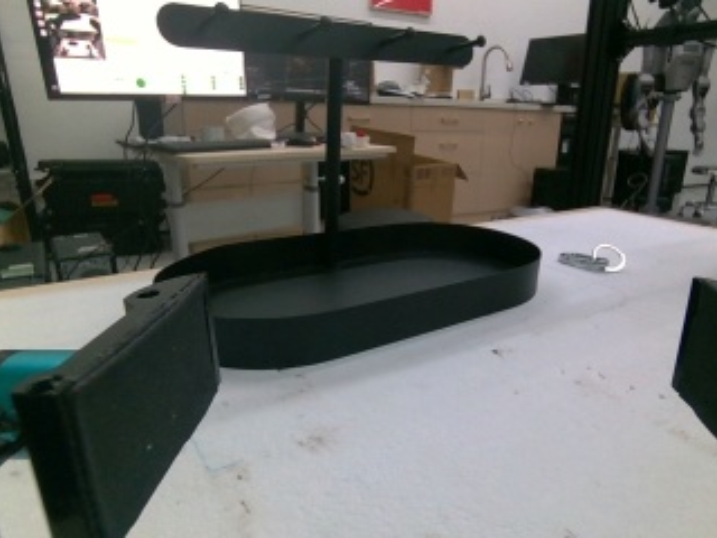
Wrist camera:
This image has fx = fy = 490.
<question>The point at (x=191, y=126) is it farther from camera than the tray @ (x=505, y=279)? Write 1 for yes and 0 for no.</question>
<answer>1</answer>
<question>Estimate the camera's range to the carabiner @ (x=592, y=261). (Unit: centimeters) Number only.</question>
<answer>45.6</answer>
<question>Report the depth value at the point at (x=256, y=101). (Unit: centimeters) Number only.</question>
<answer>187.5</answer>
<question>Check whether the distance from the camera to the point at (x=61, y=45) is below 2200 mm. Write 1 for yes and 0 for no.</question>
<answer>1</answer>
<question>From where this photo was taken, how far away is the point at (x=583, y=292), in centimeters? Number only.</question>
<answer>38.2</answer>
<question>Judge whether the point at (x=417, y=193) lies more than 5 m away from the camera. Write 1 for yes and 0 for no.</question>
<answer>0</answer>
